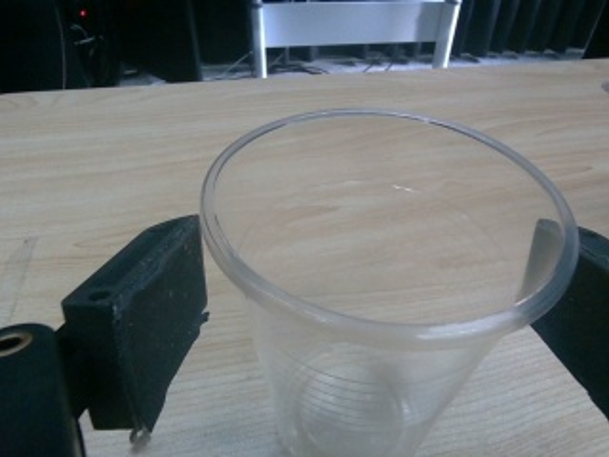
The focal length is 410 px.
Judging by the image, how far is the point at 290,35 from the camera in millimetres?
1553

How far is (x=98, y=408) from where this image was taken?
0.071 metres

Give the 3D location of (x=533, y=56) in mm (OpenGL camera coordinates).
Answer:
(1247, 937, -2166)

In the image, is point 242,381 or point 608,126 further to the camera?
point 608,126

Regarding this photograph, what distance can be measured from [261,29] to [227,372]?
5.026 feet

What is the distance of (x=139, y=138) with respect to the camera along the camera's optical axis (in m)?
0.287

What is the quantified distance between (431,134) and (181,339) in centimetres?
8.1

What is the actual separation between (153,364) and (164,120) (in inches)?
10.39

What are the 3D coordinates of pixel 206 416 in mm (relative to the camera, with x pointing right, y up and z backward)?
(-32, -63, -139)

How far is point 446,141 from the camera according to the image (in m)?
0.109

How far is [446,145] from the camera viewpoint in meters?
0.110

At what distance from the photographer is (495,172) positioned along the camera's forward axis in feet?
0.325

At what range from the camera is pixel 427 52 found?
6.723 feet

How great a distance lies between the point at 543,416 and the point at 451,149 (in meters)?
0.100

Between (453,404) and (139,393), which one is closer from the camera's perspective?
(139,393)

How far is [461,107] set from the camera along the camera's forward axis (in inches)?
13.15

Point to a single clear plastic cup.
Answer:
(381,286)

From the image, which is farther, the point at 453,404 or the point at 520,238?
the point at 453,404
